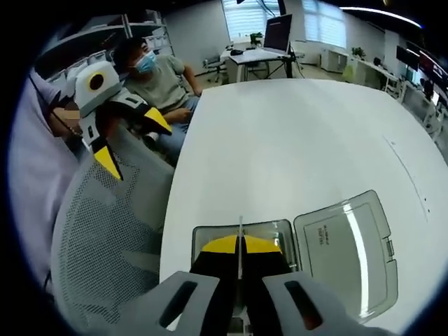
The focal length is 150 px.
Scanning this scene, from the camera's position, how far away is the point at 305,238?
14.1 centimetres

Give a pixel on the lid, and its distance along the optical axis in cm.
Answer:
[346,245], 11.4 cm

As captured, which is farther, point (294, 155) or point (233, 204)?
point (294, 155)

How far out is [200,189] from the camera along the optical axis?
258 millimetres

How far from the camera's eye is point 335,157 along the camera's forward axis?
25.1 centimetres

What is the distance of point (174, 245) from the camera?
197mm

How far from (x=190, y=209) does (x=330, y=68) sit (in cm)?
479.3

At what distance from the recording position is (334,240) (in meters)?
0.12

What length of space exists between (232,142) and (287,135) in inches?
4.89

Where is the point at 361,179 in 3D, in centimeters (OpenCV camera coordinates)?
(24.5, 1.7, 20.8)

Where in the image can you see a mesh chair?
(105, 238)

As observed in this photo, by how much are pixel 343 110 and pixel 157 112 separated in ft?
1.69

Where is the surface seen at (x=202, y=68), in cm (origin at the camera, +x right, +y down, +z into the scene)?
(-93.2, -294.5, 342.2)

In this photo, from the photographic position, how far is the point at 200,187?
0.857 ft

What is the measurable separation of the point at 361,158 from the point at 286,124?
20.4 cm

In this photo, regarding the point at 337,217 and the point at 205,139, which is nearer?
the point at 337,217

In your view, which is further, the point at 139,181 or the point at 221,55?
the point at 221,55

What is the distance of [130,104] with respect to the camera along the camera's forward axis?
15.8cm

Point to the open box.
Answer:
(241, 227)

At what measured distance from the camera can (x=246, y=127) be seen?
351 millimetres
